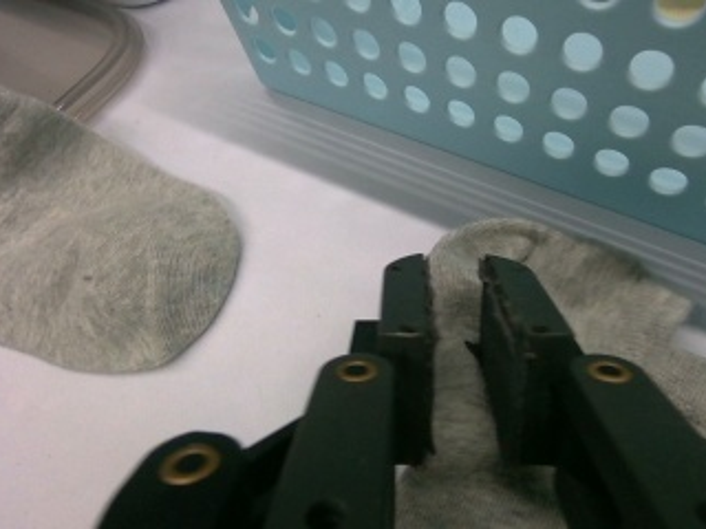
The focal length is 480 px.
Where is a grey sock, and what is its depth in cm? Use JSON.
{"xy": [91, 247], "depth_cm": 15.2}
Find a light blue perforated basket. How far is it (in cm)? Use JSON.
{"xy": [700, 126], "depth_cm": 10.6}
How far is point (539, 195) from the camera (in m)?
0.150
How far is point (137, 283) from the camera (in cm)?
14.6
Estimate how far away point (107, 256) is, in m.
0.150
